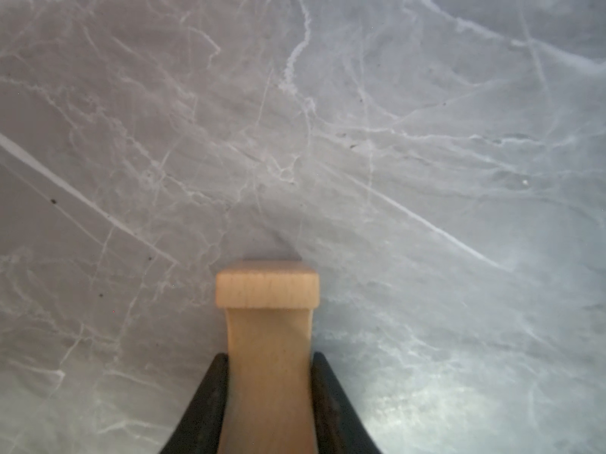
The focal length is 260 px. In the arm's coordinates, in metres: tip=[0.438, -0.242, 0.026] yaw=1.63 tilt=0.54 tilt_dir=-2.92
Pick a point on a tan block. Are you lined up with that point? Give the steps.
Tan block: pixel (267, 291)
Going straight down, the gripper lands at: (267, 369)
Offset right in the picture: about 0.002 m
Offset up in the picture: about 0.032 m
Picture right, in the arm's axes = (cos(yaw), sin(yaw)) = (cos(1.63), sin(1.63)) = (-0.059, 0.998)
Picture up, in the arm's axes = (-sin(yaw), cos(yaw)) = (-0.998, -0.059)
Move = offset right * picture right + offset up * picture up = 0.002 * (-0.059, 0.998) + 0.032 * (-0.998, -0.059) = (-0.032, 0.000) m
Target = tip + move = (0.438, -0.242) + (-0.032, 0.000) = (0.406, -0.242) m
Length of the move = sqrt((-0.032)^2 + 0.000^2) = 0.032 m
Lined up (within 0.02 m)? 0.032 >= 0.02, so no
